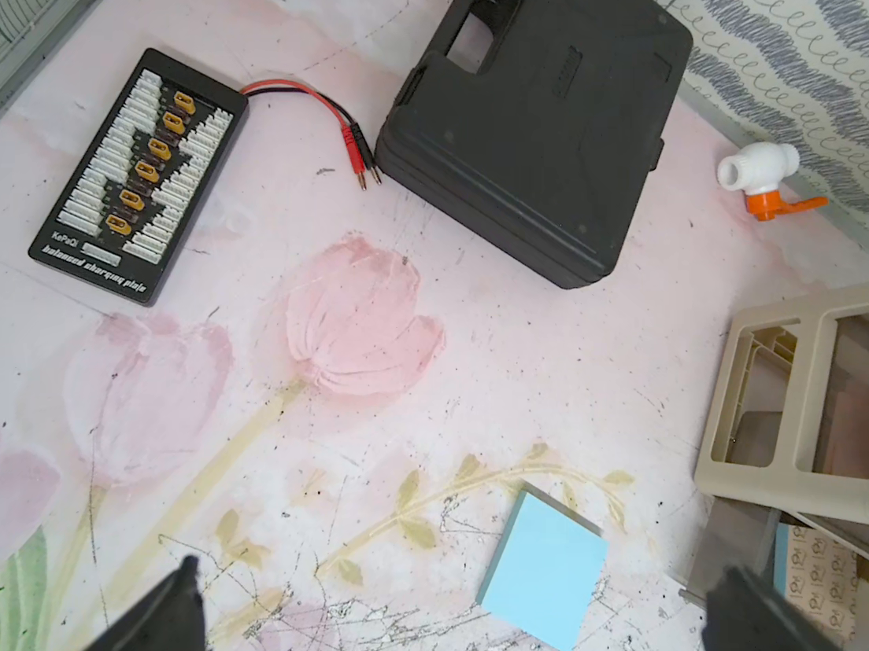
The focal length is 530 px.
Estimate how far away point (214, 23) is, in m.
0.373
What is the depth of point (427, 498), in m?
0.365
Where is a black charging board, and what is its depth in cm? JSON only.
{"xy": [114, 230], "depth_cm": 31.5}
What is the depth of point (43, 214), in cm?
31.8
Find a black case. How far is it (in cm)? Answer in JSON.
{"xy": [528, 142], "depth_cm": 36.6}
